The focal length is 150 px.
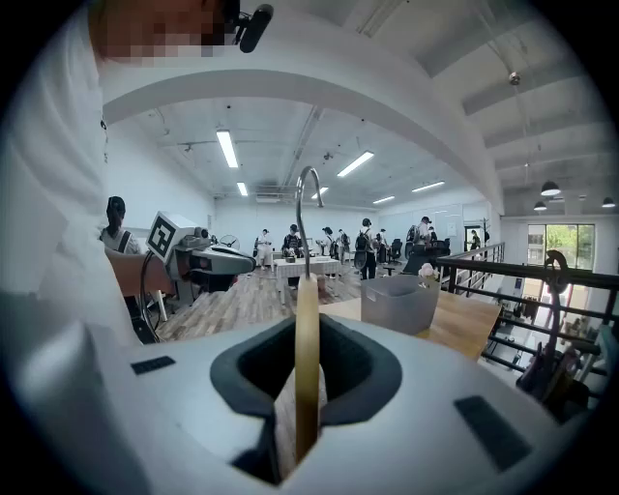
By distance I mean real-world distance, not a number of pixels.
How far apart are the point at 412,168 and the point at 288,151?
4.07 metres

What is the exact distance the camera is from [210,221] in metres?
4.62

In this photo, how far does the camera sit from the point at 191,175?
306.6 centimetres

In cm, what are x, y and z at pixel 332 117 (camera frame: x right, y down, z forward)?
(45.1, -246.9, 226.9)

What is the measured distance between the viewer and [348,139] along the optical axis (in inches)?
115.75

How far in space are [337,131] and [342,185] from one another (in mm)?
2989

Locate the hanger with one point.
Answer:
[307, 359]

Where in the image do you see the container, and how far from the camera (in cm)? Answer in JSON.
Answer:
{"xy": [398, 302], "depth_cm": 49.5}

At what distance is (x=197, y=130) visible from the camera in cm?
185.8

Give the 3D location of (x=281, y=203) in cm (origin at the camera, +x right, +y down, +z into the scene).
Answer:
(-106.4, -165.4, 560.1)

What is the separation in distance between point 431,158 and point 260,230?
629.1 centimetres

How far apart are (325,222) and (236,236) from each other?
11.527 ft

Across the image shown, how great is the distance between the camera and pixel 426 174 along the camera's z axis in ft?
13.39

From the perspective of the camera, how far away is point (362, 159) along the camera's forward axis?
2.53m

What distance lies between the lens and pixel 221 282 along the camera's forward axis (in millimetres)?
262

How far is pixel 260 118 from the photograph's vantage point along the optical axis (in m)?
2.06

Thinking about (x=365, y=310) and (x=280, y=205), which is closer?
(x=365, y=310)

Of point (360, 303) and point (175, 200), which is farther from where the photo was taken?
point (175, 200)

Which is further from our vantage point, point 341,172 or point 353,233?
point 353,233
